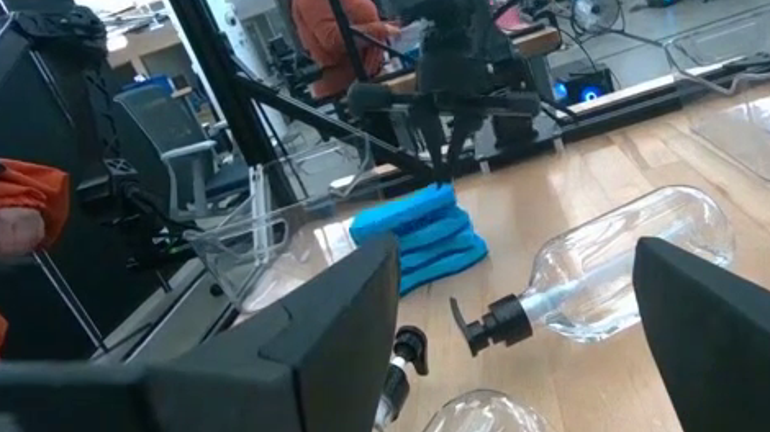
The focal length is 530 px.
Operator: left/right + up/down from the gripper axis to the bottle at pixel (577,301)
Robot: 6.4 centimetres right / 14.4 centimetres down
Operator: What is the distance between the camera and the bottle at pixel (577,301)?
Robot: around 35.3 centimetres
